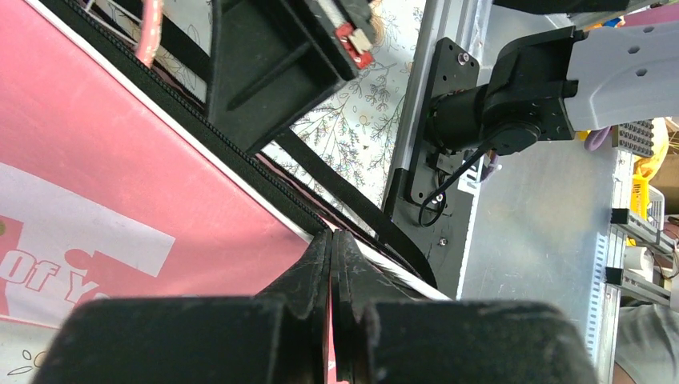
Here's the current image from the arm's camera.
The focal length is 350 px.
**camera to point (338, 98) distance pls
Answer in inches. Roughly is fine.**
Approximately 13in.

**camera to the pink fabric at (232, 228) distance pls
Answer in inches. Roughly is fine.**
Approximately 6in.

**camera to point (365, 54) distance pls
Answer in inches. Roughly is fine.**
Approximately 6in.

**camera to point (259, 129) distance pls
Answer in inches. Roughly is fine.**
Approximately 6in.

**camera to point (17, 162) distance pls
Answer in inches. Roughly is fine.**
Approximately 5in.

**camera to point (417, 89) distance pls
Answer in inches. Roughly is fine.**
Approximately 15in.

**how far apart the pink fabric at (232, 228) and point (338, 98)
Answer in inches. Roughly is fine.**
Approximately 9in.

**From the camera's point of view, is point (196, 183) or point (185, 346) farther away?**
Point (196, 183).

